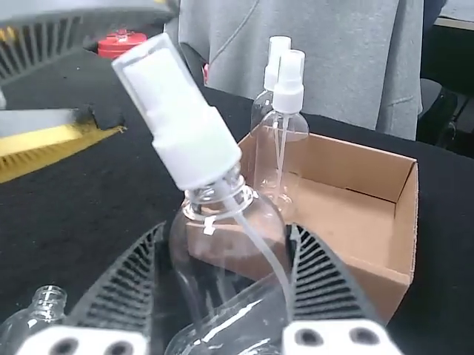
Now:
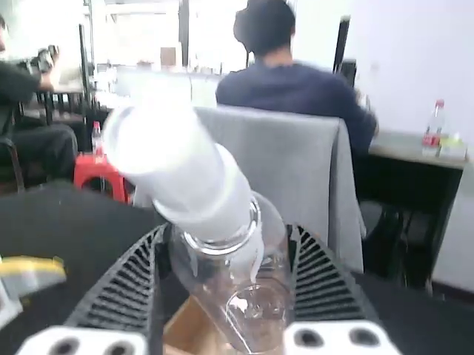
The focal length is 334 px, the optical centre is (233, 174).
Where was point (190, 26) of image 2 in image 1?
out of view
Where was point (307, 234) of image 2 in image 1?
on the gripper
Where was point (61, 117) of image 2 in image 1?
out of view
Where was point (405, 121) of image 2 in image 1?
out of view
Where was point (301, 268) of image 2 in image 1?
on the gripper
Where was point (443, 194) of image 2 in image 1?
out of view
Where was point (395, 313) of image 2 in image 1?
[463, 192]
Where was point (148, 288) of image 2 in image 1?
on the gripper
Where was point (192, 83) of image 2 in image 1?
out of view
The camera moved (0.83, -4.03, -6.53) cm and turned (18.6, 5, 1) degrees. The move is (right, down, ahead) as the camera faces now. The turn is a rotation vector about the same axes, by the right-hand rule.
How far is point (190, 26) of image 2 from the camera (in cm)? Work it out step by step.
In image 1: out of view, so can't triangulate
Depth ≈ 239.7 cm
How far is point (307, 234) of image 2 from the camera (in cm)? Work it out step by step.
In image 1: it moves with the camera, so can't triangulate
Depth ≈ 11.8 cm
